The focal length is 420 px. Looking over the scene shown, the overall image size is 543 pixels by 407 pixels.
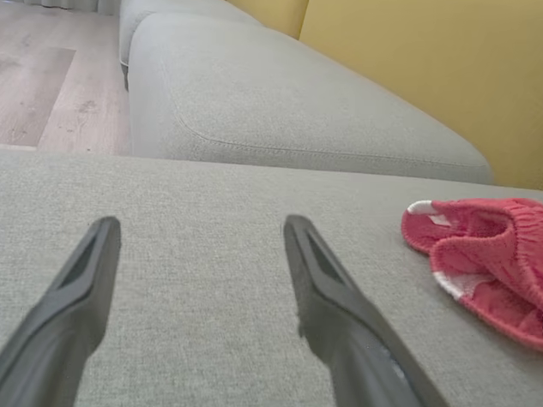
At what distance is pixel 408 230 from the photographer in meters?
0.319

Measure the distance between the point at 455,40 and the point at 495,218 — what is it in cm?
75.8

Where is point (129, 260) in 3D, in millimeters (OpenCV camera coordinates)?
(-81, 33, 233)

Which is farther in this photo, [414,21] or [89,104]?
[89,104]

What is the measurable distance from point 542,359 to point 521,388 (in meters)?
0.034

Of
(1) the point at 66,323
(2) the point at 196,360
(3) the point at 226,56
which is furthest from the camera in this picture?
(3) the point at 226,56

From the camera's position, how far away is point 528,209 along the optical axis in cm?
27.1

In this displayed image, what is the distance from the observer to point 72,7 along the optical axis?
2980mm

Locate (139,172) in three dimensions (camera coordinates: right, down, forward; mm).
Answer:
(-110, -26, 338)

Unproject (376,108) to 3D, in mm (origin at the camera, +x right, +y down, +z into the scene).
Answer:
(179, -167, 770)

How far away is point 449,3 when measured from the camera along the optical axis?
0.940m

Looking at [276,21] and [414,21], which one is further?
[276,21]

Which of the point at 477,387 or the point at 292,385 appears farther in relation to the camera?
the point at 477,387

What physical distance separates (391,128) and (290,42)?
667mm

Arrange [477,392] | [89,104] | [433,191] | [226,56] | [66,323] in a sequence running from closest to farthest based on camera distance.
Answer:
1. [66,323]
2. [477,392]
3. [433,191]
4. [226,56]
5. [89,104]

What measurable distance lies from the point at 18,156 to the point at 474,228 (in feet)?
1.113

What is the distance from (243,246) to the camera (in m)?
0.273

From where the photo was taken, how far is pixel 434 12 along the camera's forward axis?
978 millimetres

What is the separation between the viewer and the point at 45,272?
20.7cm

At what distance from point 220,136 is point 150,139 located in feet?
0.529

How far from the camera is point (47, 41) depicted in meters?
2.015

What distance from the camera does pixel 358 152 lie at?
0.650 meters

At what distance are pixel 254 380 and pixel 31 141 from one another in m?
1.145
